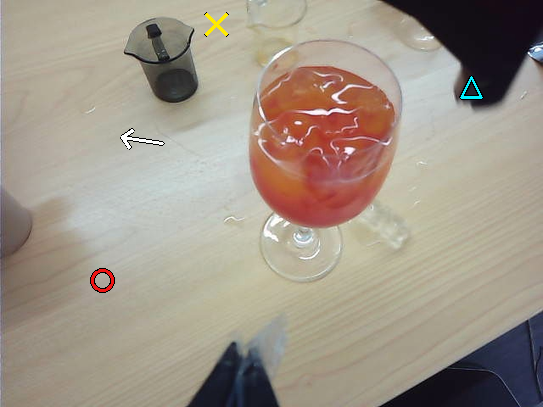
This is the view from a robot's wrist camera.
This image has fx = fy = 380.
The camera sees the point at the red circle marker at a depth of 33.0 cm.
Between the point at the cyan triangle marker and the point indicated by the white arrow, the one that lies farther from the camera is the point indicated by the white arrow.
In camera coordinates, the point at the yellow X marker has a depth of 45.4 cm.
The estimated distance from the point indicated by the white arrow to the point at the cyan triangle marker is 33.9 cm.
